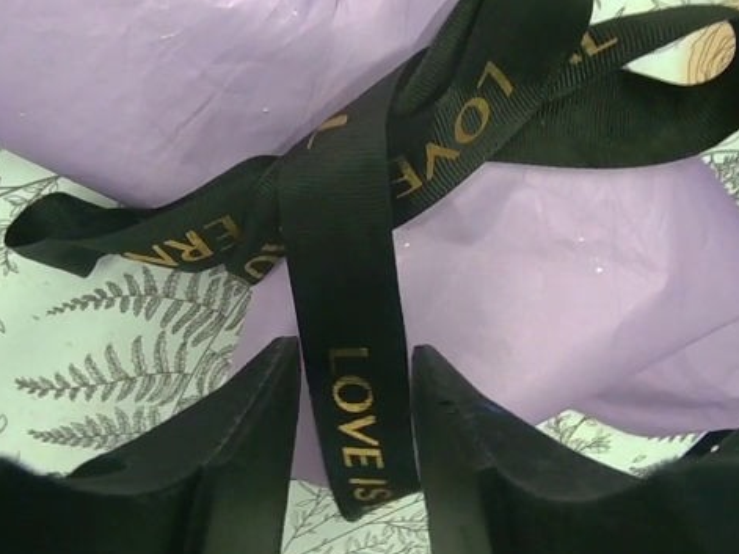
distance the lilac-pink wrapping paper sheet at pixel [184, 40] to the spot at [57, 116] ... 3.0 centimeters
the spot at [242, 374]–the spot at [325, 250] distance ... 3.0 centimeters
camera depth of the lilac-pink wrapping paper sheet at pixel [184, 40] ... 11.7 centimeters
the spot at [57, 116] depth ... 12.0 centimeters
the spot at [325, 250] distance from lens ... 12.6 centimeters
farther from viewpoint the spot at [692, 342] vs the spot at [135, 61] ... the spot at [692, 342]
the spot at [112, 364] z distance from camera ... 20.2 centimeters
